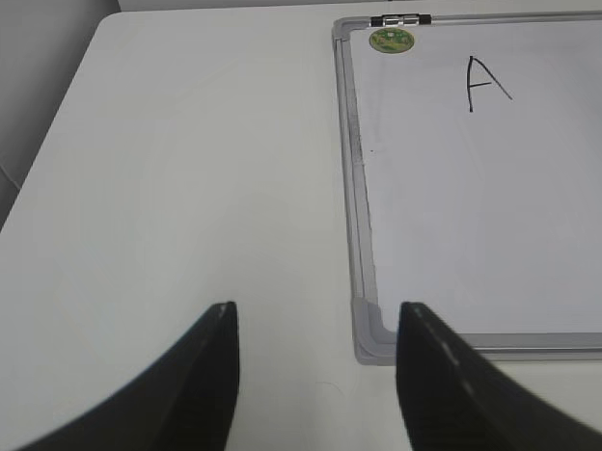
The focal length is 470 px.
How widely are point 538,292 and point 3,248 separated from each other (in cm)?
45.1

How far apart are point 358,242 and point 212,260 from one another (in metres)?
0.126

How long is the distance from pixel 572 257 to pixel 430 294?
121mm

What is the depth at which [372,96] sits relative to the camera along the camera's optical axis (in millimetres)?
521

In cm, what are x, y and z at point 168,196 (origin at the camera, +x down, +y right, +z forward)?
(-2.8, -12.7, 45.3)

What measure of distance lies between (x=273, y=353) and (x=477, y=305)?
15.9cm

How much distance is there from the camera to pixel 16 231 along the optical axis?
43.6 centimetres

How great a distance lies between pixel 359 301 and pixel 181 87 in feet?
1.120

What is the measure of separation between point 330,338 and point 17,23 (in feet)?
1.683

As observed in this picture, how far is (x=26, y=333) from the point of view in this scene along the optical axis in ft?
1.226

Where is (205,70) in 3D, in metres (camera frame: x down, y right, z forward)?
(-0.187, -0.116, 0.570)

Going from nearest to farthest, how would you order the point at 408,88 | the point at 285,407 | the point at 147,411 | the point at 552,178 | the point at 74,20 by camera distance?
the point at 147,411
the point at 285,407
the point at 552,178
the point at 408,88
the point at 74,20

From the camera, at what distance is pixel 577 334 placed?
1.139 feet

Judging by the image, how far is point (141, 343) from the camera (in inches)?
14.34

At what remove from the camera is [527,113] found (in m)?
0.491

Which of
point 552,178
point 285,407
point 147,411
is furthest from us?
point 552,178

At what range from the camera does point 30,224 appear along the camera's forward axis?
0.440 metres

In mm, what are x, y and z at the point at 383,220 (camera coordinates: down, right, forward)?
(-5, 73, 419)

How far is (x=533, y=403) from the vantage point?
7.6 cm

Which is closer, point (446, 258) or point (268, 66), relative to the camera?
point (446, 258)

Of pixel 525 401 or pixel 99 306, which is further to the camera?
pixel 99 306

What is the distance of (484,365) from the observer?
0.088 meters
